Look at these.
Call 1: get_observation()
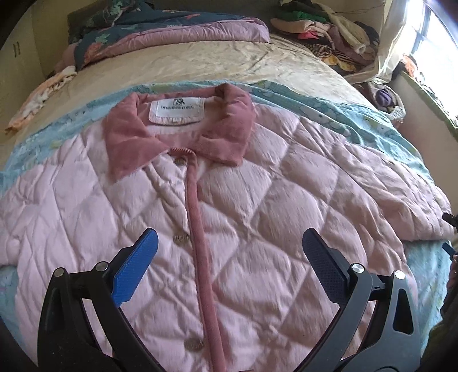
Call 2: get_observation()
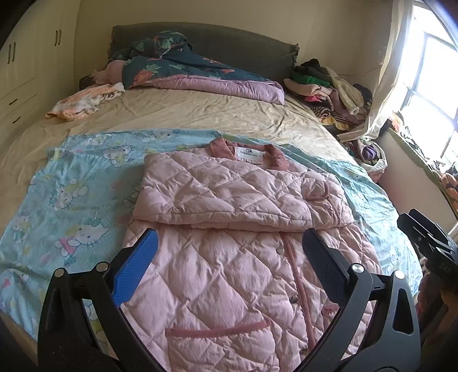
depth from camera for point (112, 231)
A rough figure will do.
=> Approx. 0.28 m.
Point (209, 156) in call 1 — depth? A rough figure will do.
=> Approx. 0.21 m.
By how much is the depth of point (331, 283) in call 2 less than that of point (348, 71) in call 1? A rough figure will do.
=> 0.98 m.
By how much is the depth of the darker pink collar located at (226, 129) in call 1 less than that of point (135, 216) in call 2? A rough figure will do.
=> 0.06 m.
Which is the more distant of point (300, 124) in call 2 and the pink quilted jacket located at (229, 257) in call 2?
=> Point (300, 124) in call 2.
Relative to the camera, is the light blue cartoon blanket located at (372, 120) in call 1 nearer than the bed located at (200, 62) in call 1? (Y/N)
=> Y.
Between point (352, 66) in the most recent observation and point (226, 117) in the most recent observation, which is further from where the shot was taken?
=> Point (352, 66) in the most recent observation.
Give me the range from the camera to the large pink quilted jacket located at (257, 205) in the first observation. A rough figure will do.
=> Approx. 0.18 m.
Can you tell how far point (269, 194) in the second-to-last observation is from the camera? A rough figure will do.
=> Approx. 0.18 m.
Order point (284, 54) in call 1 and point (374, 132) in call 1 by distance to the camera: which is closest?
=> Point (374, 132) in call 1.
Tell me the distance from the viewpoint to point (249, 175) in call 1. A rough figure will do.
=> Approx. 0.20 m.
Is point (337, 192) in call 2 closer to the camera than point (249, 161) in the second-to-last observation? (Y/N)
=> N.
